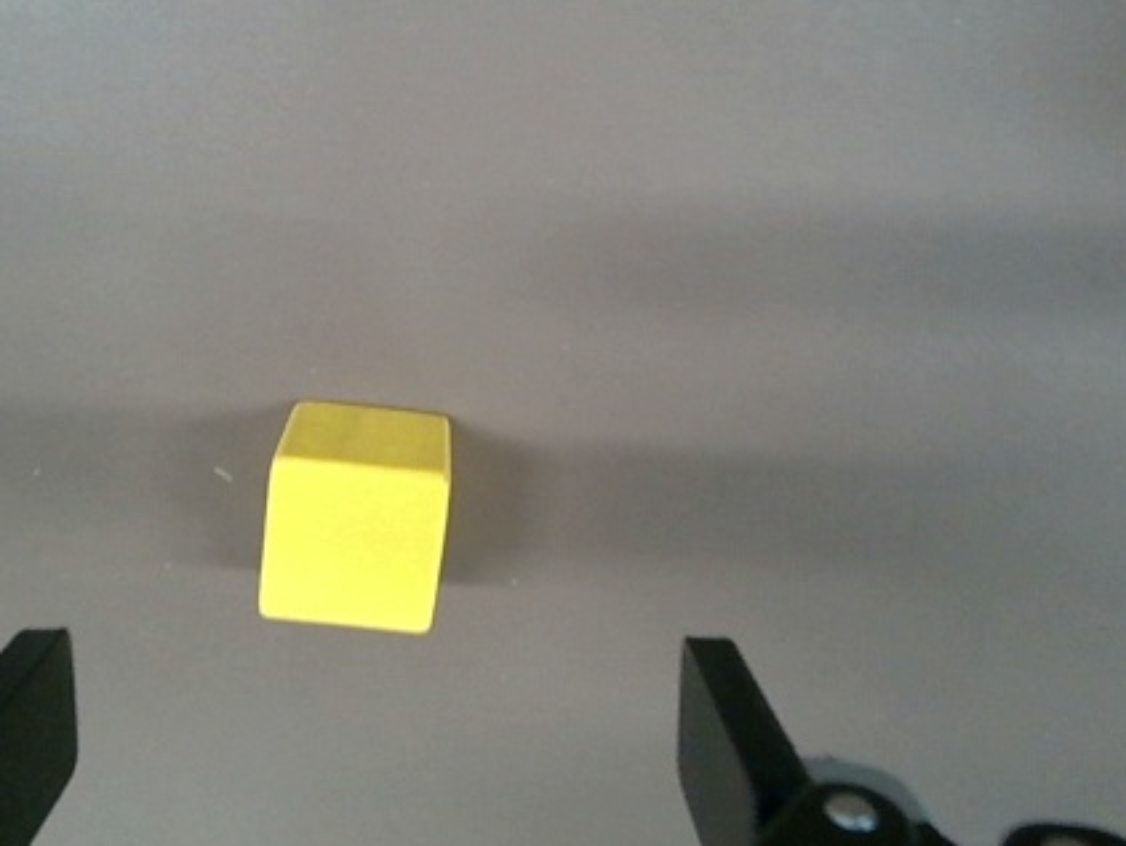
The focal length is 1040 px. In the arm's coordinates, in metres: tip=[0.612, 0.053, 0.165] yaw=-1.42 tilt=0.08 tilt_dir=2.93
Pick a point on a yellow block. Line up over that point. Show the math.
Yellow block: at (356, 516)
Spot straight below the gripper: (429, 378)
Gap right in the picture ~ -0.018 m
Gap up in the picture ~ -0.026 m
Picture right, in the arm's axes = (cos(yaw), sin(yaw)) = (cos(-1.42), sin(-1.42)) = (0.150, -0.989)
Picture up, in the arm's axes = (-sin(yaw), cos(yaw)) = (0.989, 0.150)
Move = gap right * picture right + gap up * picture up = -0.018 * (0.150, -0.989) + (-0.026) * (0.989, 0.150) = (-0.028, 0.014) m
Goal = tip + move = (0.612, 0.053) + (-0.028, 0.014) = (0.584, 0.067) m
Length of the move = sqrt((-0.028)**2 + 0.014**2) = 0.031 m
Lined up before moving (within 0.02 m)? 0.031 >= 0.02, so no
